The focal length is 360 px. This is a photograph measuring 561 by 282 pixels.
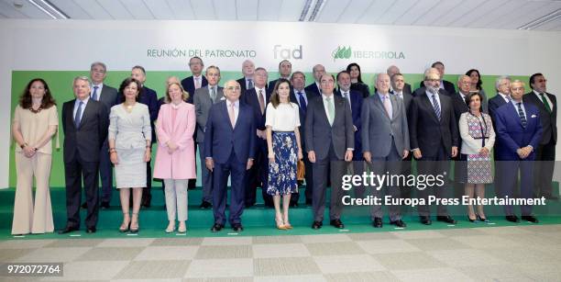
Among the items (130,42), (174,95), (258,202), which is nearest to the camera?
(174,95)

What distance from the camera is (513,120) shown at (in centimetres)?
475

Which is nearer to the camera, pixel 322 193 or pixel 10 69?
pixel 322 193

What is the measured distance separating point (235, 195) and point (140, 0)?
129 inches

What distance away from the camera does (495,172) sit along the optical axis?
4.97m

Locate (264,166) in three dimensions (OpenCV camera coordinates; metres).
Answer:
(-0.21, 0.33, 4.66)

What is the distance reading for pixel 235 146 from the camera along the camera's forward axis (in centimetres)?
410

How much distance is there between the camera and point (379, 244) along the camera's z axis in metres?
3.57

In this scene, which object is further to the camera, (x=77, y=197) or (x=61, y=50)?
(x=61, y=50)

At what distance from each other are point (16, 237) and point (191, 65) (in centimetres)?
292

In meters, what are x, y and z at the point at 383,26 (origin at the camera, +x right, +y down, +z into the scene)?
(1.83, -2.04, 6.48)

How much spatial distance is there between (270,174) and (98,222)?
2211 mm

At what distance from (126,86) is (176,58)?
86.9 inches

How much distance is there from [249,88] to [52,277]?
3.13 metres

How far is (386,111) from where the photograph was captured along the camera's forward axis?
431 centimetres

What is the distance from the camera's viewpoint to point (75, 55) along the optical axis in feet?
19.7

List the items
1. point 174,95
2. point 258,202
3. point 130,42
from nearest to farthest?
1. point 174,95
2. point 258,202
3. point 130,42

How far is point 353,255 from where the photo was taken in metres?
3.19

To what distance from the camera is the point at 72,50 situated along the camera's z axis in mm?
6008

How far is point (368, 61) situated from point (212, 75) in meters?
3.11

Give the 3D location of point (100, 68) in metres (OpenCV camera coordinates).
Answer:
(-2.40, -0.97, 4.86)

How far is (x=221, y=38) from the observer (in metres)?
6.20
